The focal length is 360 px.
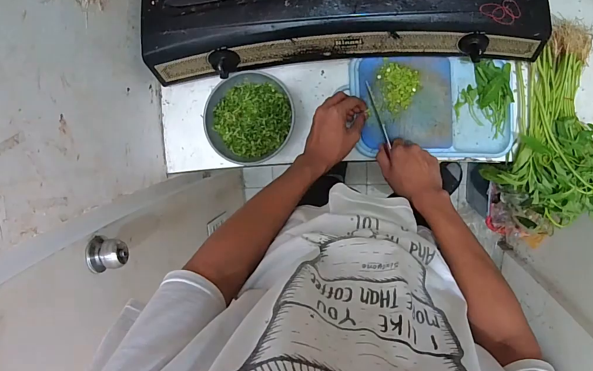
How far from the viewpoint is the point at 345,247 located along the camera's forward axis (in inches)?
15.53

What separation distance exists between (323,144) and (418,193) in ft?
0.53

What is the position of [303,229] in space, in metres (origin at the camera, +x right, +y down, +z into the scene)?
(0.009, 0.053, 0.438)

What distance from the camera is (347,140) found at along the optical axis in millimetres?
571

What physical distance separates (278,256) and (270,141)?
0.28 m

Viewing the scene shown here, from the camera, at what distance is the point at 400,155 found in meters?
0.56

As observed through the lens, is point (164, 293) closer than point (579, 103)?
Yes

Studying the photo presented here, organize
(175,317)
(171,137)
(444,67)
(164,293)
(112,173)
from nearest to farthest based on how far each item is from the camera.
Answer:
1. (175,317)
2. (164,293)
3. (112,173)
4. (444,67)
5. (171,137)

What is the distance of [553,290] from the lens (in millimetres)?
936

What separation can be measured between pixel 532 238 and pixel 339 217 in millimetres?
1060

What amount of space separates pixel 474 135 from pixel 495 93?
9.6 cm

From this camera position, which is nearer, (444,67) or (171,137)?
(444,67)

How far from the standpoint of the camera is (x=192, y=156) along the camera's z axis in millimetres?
712

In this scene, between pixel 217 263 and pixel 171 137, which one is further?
pixel 171 137

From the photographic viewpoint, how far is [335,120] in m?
0.55

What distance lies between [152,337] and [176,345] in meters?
0.02

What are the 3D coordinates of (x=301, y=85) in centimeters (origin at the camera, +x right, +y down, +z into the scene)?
(0.7, -19.1, 67.0)

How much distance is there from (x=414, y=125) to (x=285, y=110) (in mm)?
229

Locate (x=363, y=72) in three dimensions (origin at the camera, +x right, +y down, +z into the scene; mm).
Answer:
(114, -203, 616)

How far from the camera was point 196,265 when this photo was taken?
1.268ft

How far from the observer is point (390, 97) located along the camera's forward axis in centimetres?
61.2

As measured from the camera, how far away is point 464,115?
2.022 feet

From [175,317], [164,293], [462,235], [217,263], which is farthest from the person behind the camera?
[462,235]
